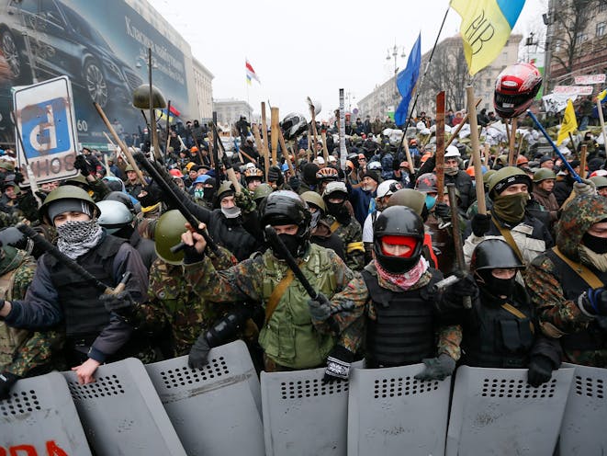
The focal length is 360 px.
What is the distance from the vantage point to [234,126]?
18895 millimetres

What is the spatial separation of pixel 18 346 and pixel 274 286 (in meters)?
2.08

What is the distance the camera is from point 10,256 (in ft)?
9.69

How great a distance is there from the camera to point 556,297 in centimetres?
253

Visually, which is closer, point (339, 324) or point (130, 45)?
point (339, 324)

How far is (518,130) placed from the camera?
17413 millimetres

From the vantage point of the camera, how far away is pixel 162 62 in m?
50.3

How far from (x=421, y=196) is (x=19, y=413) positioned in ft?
12.6

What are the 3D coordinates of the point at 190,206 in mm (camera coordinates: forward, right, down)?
(3779, -1190, -227)

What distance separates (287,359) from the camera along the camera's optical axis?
2.61 m

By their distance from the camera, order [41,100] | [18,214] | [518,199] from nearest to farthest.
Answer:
[518,199]
[41,100]
[18,214]

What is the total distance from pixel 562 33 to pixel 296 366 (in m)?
47.8

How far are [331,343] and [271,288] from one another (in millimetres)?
613

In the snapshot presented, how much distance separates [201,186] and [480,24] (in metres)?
5.15

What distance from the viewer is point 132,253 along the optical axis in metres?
2.91

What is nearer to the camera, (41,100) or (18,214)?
(41,100)

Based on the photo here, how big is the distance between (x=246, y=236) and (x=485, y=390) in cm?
275

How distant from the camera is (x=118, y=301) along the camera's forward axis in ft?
7.74

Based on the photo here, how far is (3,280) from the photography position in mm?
2868

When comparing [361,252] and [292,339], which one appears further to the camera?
[361,252]

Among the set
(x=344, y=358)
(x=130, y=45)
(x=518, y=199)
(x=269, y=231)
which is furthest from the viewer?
(x=130, y=45)

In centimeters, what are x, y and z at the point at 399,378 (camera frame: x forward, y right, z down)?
(238, 64, 101)

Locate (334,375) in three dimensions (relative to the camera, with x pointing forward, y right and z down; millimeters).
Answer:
(2387, 211, 991)
